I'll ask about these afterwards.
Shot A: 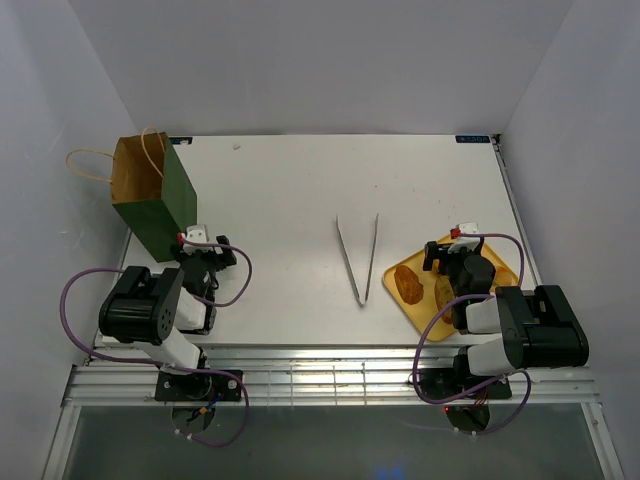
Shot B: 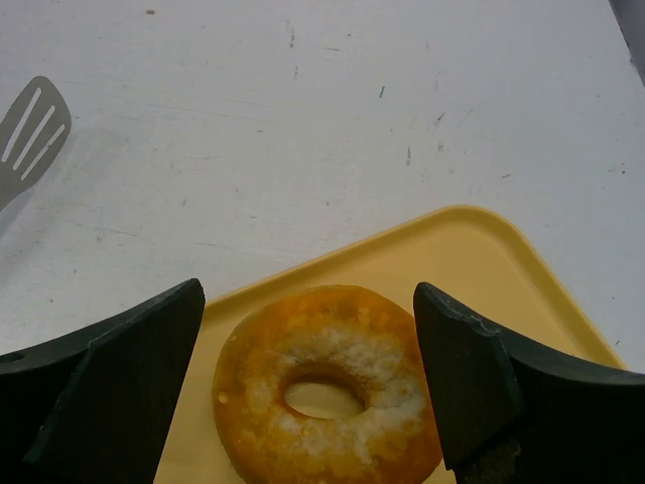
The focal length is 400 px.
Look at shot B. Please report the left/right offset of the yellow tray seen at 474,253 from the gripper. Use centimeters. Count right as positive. 9.0
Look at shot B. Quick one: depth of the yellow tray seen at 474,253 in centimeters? 21.9
